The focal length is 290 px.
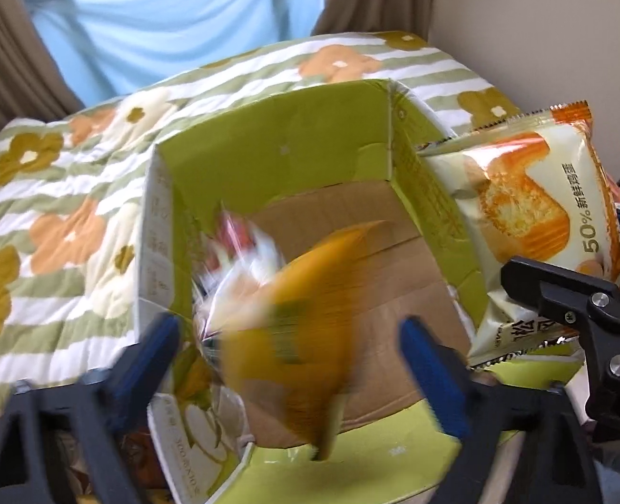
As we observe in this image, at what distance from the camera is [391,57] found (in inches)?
32.22

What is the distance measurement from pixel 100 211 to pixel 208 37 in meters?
0.824

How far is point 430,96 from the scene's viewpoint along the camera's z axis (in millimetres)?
675

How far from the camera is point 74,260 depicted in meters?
0.500

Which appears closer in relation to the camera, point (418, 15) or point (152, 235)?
point (152, 235)

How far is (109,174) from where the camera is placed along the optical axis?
63.7 cm

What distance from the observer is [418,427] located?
176 millimetres

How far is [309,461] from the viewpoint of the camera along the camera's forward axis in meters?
0.176

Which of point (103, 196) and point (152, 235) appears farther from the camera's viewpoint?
point (103, 196)

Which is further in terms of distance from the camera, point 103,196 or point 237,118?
point 103,196

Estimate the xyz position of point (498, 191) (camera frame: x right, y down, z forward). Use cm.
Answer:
(9.1, -2.8, 11.8)

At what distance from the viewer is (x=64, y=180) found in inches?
23.71

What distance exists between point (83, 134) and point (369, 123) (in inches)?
37.98

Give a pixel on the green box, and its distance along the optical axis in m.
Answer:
(271,146), 0.270 m

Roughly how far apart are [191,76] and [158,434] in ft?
3.374

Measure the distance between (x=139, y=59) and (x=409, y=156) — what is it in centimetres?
115.7

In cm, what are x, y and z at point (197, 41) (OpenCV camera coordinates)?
(-43.5, -83.6, 87.8)

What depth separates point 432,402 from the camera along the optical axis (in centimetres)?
7.8
